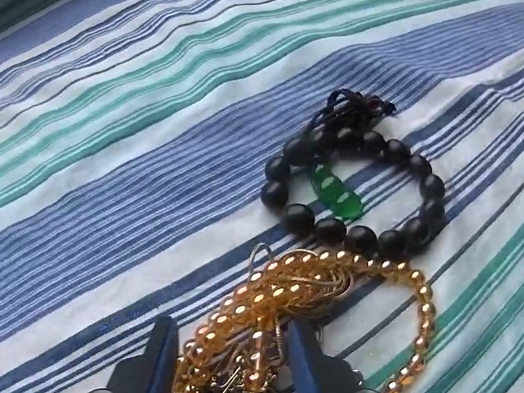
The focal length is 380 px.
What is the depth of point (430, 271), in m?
0.139
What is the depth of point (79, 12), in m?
0.244
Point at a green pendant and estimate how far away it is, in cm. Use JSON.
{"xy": [332, 192], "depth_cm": 15.5}
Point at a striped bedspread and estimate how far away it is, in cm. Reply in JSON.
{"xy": [8, 153], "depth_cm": 18.4}
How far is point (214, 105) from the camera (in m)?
0.185
